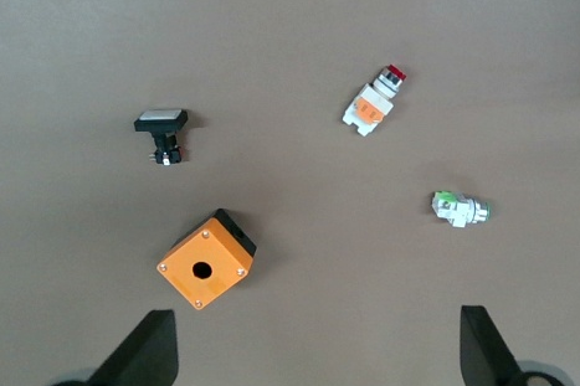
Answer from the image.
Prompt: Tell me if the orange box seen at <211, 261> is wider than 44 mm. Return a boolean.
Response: true

